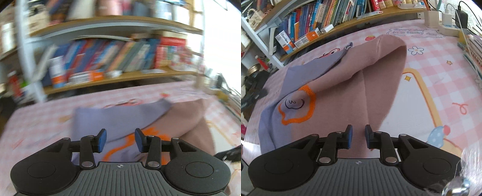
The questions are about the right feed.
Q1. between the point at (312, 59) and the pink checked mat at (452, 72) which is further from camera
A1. The point at (312, 59)

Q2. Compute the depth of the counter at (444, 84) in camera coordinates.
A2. 17.0 cm

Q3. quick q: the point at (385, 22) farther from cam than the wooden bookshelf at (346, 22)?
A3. Yep

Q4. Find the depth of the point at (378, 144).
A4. 9.0 cm

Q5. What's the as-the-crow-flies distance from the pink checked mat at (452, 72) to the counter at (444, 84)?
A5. 4.6 cm

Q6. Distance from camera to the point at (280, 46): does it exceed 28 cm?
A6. Yep

